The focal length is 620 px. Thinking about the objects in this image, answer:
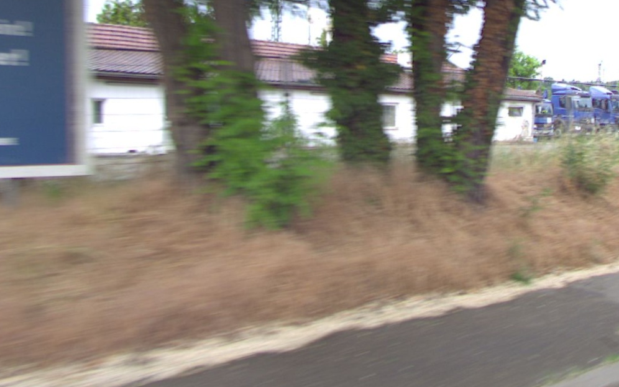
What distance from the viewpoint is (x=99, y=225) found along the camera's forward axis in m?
5.40

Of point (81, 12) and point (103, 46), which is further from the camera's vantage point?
point (103, 46)

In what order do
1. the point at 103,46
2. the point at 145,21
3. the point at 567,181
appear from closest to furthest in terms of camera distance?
the point at 145,21, the point at 103,46, the point at 567,181

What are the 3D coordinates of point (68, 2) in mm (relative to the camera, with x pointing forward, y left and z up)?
(6172, 2304, 1788)

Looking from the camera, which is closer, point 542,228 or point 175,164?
point 175,164

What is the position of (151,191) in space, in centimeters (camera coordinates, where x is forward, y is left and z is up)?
(584, 141, 3)

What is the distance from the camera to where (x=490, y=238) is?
20.8ft

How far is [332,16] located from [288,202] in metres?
2.56

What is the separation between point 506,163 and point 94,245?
7242 mm

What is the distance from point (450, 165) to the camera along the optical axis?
23.6 feet

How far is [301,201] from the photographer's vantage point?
5.46m

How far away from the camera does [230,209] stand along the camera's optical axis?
547 centimetres

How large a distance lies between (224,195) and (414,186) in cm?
246

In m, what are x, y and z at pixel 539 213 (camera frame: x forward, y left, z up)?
(7.72, -2.97, -0.27)

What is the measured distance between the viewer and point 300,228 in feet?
19.3

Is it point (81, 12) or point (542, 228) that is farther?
point (542, 228)

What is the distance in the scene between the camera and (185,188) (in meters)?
5.85

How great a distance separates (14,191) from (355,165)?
343cm

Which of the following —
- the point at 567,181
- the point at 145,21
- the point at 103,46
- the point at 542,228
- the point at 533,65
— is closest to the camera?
the point at 145,21

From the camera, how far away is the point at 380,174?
704 centimetres

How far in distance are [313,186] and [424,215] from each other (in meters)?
1.72

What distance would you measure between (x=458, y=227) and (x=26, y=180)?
4.80 meters

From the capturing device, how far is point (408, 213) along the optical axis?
22.1 ft
